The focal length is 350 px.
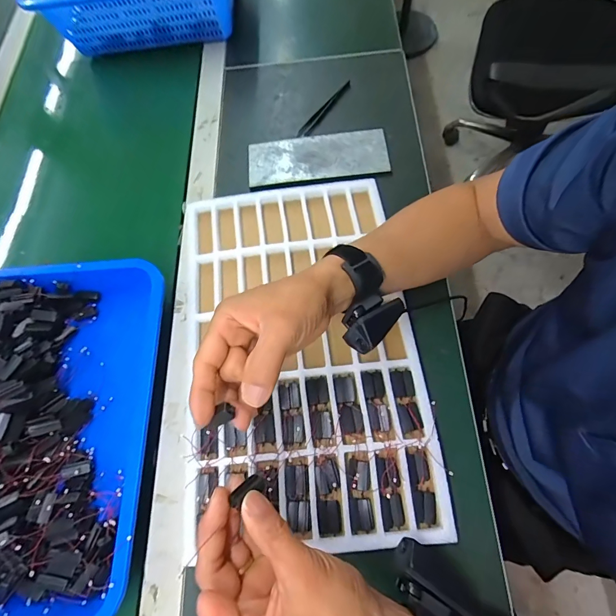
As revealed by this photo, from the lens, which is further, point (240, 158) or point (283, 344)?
point (240, 158)

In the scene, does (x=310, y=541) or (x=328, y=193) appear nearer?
(x=310, y=541)

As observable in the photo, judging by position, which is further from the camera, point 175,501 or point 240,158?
point 240,158

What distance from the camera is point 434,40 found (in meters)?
1.687

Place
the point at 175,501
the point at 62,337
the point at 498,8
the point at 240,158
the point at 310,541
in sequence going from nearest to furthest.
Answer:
1. the point at 310,541
2. the point at 175,501
3. the point at 62,337
4. the point at 240,158
5. the point at 498,8

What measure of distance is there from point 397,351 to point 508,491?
0.891 feet

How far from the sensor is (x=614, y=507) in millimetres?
256

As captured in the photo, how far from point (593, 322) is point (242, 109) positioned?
0.523 metres

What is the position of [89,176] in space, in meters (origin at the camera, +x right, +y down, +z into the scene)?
(-0.496, -0.298, 0.799)

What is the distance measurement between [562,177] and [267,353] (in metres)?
0.254

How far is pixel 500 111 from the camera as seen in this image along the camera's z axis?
3.072 feet

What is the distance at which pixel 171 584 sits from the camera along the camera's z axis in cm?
33.3

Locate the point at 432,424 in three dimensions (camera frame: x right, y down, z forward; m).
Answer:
(0.125, 0.117, 0.348)

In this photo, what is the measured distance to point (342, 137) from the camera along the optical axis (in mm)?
504

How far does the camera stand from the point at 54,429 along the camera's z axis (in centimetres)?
37.8

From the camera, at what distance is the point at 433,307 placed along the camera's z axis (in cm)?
39.8

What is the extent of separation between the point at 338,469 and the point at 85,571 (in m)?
0.253

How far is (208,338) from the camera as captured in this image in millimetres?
273

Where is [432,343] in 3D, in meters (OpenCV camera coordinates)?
(0.139, 0.040, 0.387)

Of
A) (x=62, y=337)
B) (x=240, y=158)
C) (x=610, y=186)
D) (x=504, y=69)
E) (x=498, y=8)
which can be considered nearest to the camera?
(x=610, y=186)

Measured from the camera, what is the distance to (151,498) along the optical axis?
1.210 feet

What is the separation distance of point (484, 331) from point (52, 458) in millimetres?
599
